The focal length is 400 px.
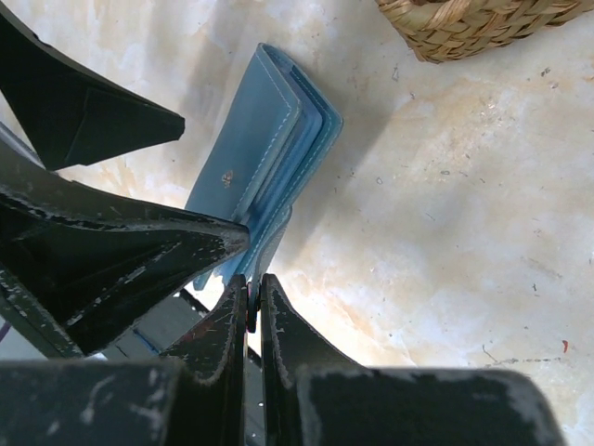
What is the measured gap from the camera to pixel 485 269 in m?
0.174

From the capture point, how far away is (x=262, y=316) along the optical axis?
0.104 meters

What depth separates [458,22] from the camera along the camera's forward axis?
0.360ft

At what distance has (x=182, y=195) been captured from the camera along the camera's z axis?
0.257 meters

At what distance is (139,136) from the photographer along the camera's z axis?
0.702 feet

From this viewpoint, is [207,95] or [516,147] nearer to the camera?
[516,147]

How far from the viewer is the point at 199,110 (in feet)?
0.770

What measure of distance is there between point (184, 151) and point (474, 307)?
0.182 meters

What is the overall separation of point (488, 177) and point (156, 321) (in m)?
0.241

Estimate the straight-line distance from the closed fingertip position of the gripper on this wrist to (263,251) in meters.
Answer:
0.028

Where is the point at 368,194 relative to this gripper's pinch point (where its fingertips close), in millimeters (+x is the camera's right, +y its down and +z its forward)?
(48, -35, 45)

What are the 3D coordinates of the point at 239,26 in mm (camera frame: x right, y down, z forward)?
(-30, -103, 209)

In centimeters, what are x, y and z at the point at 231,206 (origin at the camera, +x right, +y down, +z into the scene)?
(-2.9, -0.7, 17.8)

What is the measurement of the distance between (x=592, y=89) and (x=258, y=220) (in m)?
0.129

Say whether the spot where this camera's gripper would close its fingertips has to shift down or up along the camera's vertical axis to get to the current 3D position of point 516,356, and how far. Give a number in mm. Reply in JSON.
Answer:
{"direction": "down", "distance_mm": 35}

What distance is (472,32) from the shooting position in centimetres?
11.9

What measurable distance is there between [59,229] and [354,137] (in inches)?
5.13

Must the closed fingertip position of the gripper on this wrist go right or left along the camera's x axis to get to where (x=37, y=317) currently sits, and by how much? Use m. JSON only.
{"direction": "left", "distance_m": 0.062}

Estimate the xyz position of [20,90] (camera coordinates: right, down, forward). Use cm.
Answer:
(-12.5, -6.0, 17.1)

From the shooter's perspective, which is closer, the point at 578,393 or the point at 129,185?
the point at 578,393

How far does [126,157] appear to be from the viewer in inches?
10.93

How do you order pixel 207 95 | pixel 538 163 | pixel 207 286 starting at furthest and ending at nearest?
pixel 207 286 → pixel 207 95 → pixel 538 163

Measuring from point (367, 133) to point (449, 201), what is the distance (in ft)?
0.155

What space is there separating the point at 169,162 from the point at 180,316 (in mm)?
109

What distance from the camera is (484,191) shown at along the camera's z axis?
16.8 centimetres

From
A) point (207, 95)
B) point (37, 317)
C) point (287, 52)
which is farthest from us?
point (207, 95)
